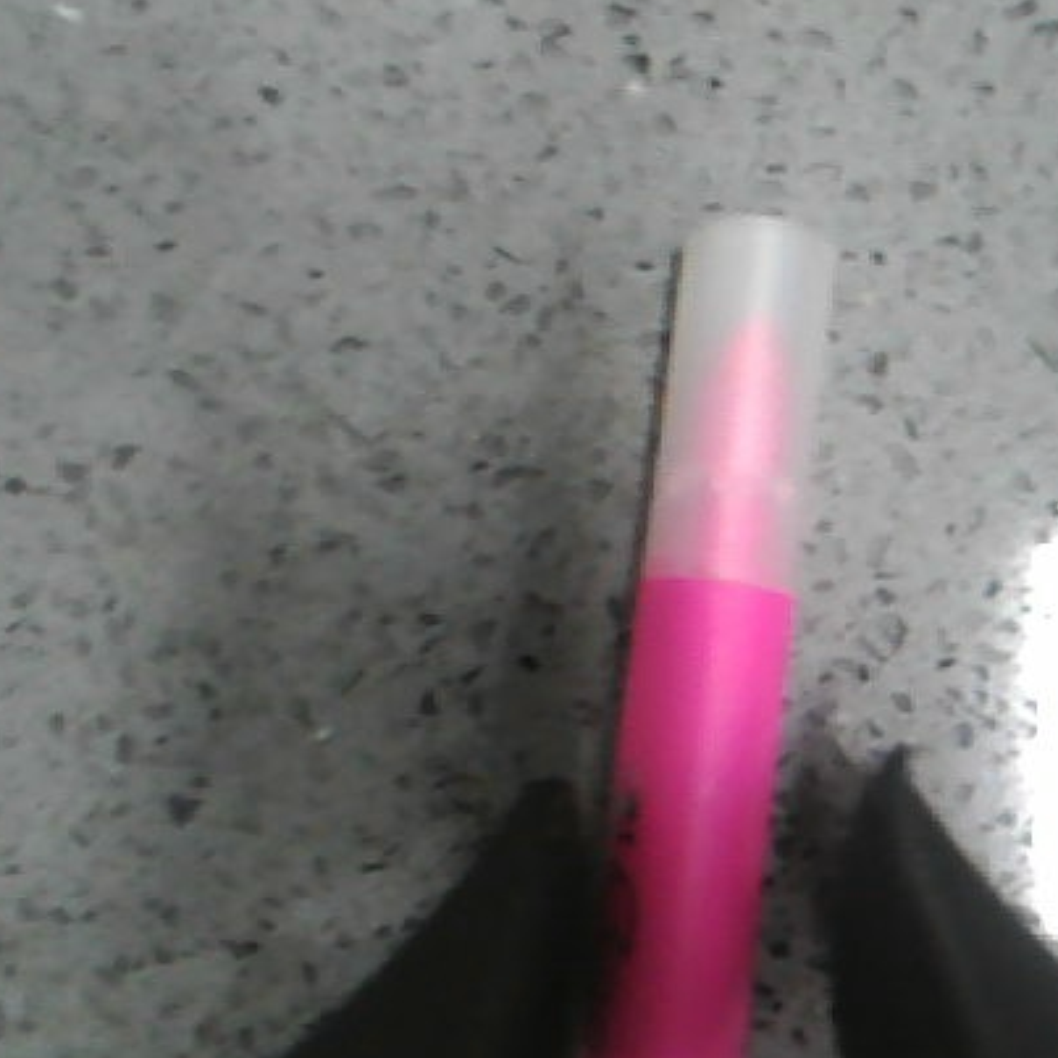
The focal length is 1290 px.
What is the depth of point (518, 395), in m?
0.132
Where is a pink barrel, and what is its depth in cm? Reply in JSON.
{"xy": [699, 907], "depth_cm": 10.9}
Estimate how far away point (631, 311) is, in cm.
13.2
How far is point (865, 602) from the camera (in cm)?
12.7
